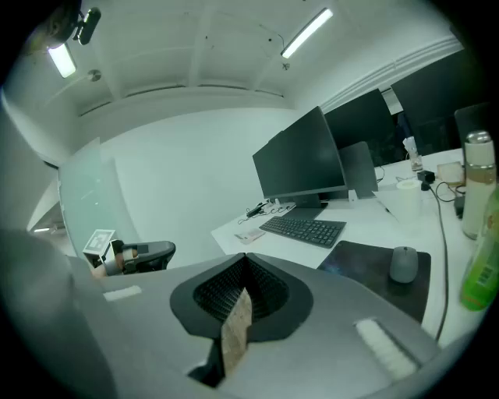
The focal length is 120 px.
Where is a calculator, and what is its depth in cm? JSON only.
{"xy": [252, 233], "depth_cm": 61.6}
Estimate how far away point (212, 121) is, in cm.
183.0
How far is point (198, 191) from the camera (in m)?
1.591
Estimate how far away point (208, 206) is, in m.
1.625
